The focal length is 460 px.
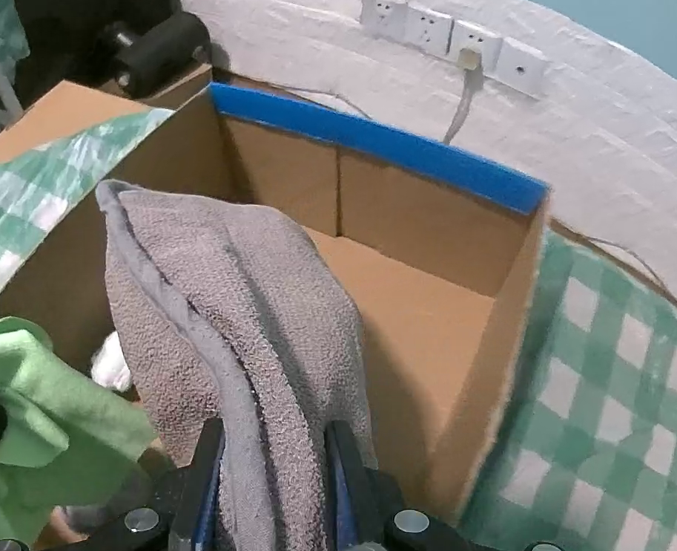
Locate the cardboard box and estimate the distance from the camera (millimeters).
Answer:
(445, 315), 305 millimeters

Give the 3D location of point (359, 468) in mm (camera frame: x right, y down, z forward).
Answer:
(5, 41, 92)

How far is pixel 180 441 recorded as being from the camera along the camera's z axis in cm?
12.2

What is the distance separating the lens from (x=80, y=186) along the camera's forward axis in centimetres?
37.5

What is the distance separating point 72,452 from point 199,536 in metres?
0.109

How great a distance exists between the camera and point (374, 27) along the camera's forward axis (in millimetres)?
754

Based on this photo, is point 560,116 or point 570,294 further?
point 560,116

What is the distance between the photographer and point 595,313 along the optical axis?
0.303 metres

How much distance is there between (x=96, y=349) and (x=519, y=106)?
2.404 ft

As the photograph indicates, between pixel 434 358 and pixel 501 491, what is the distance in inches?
3.75

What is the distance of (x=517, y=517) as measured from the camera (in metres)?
0.229

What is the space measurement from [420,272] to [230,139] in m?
0.164

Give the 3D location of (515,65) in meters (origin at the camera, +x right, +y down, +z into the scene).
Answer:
(0.298, -0.345, 0.658)

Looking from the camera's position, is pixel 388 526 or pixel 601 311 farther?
pixel 601 311

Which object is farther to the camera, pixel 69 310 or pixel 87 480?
pixel 69 310

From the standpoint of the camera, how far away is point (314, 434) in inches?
4.09

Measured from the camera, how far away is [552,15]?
559mm

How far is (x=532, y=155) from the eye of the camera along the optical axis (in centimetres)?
76.5

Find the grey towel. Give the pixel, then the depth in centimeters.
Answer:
[245,359], 10.7 centimeters
